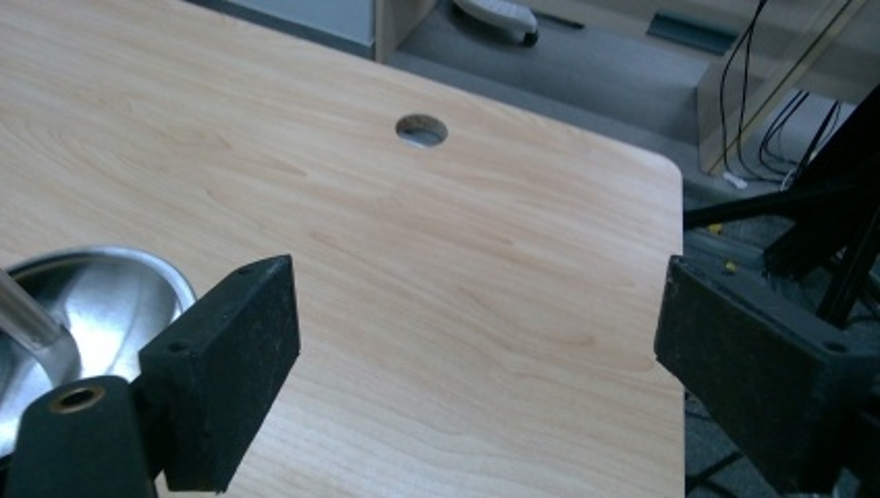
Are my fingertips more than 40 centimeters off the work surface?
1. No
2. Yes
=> 1
